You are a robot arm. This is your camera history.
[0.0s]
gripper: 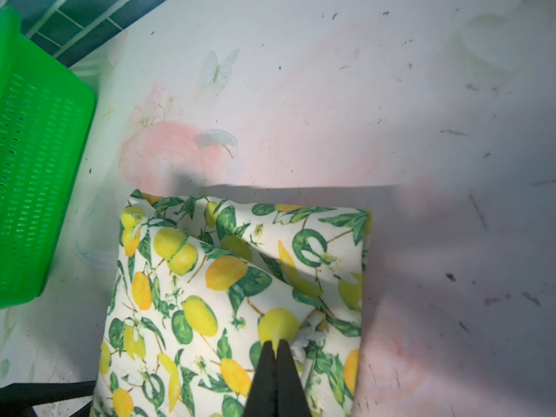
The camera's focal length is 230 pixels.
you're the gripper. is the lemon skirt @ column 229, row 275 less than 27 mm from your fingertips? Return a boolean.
False

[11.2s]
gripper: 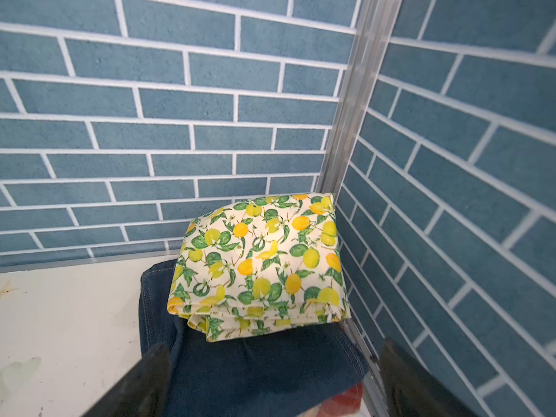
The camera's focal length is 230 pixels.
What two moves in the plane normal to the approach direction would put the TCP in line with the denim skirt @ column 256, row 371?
Left: 12 mm, down: 148 mm.

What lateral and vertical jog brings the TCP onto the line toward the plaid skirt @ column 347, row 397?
Right: 87 mm, down: 197 mm.

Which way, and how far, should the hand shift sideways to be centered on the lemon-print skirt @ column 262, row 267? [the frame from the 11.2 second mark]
Left: 6 mm.

